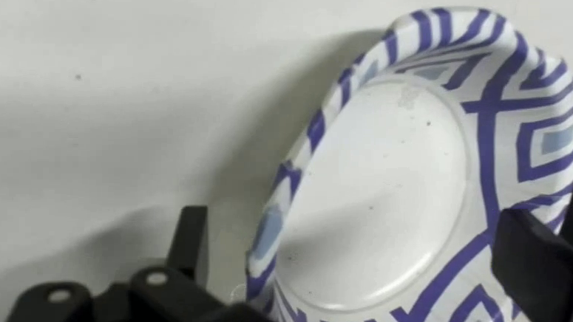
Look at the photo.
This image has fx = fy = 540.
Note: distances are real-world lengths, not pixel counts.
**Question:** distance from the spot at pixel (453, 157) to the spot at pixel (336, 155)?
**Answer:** Roughly 59 millimeters.

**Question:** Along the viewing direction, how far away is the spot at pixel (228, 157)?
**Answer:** The spot at pixel (228, 157) sits about 175 millimeters away.

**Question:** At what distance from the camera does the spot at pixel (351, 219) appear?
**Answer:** About 218 millimeters from the camera.

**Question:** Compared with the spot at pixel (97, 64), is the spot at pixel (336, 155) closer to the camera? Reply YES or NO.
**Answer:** NO

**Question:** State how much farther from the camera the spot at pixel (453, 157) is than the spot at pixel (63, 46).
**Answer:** 103 millimeters.

